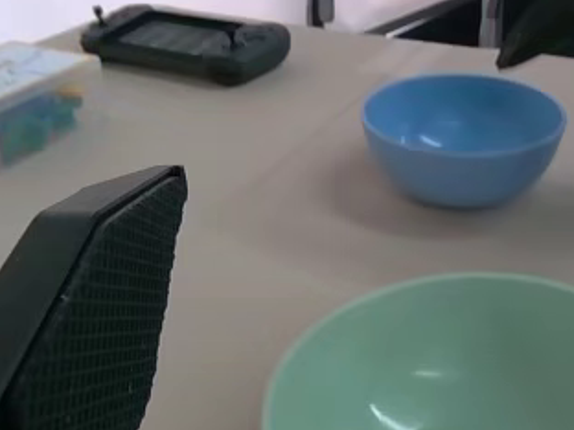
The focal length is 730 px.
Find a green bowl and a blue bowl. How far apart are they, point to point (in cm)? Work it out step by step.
Green bowl: pixel (477, 418), depth ~ 29.2 cm
Blue bowl: pixel (462, 136), depth ~ 52.3 cm
Difference across the image ~ 11.2 cm
Depth difference = 52.3 - 29.2 = 23.1 cm
Distance = sqrt(difference across the image**2 + depth difference**2) = sqrt(11.2**2 + 23.1**2) = 25.7 cm
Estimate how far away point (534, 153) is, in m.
0.427
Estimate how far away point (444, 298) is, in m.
0.302
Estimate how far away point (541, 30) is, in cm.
42.1
